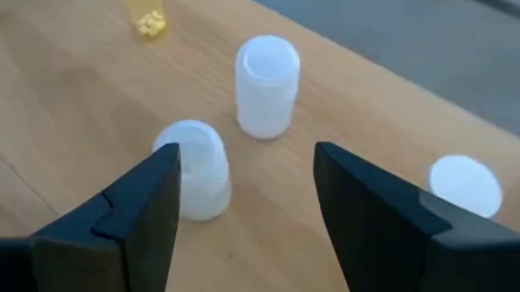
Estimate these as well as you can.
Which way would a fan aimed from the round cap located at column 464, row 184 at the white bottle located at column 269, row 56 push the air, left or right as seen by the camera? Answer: left
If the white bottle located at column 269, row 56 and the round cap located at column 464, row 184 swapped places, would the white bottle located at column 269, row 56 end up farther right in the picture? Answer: yes
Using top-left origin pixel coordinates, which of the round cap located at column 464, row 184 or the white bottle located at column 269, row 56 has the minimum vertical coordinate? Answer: the white bottle
